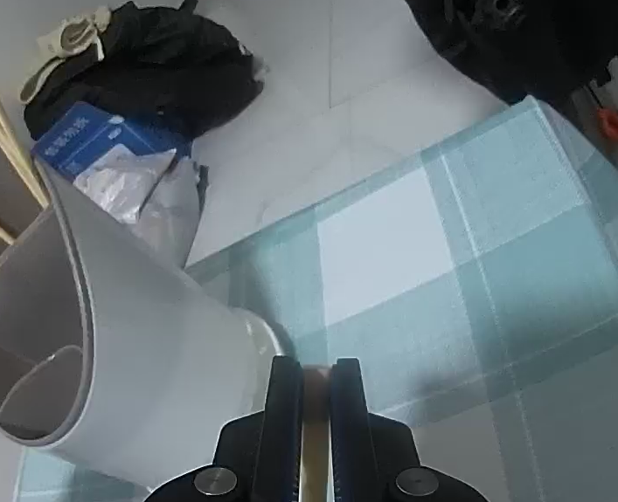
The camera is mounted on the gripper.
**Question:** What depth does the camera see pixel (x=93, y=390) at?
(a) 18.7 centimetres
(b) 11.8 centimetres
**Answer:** a

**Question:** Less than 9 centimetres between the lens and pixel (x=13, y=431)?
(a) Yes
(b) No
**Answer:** b

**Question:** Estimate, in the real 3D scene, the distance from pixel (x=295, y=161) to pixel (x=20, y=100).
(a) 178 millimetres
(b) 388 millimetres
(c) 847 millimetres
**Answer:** c

